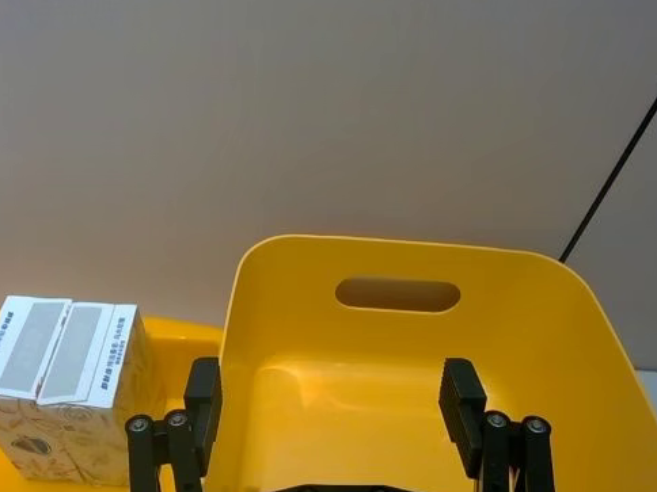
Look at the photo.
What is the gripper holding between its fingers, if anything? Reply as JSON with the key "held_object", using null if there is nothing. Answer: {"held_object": null}
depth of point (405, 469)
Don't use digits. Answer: thirteen inches
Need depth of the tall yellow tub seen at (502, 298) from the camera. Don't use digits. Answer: fourteen inches
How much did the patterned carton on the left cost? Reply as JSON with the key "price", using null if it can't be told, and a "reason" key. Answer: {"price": null, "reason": "The photo doesn't show what the carton cost."}
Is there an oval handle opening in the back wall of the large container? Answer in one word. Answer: Yes
